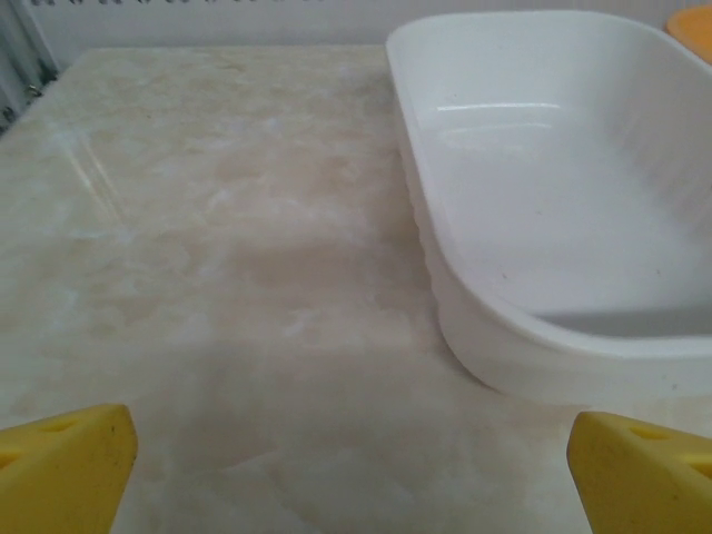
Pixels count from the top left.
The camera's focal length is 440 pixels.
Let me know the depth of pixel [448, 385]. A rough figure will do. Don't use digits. eighteen centimetres
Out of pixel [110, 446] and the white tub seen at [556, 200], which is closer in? pixel [110, 446]
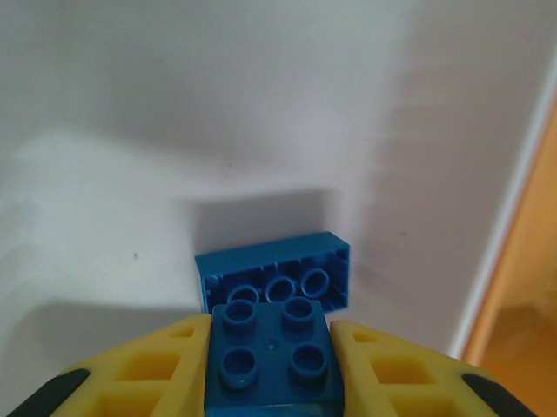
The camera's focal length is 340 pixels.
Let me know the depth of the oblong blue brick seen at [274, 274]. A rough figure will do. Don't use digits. fourteen centimetres
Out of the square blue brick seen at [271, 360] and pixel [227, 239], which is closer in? the square blue brick seen at [271, 360]
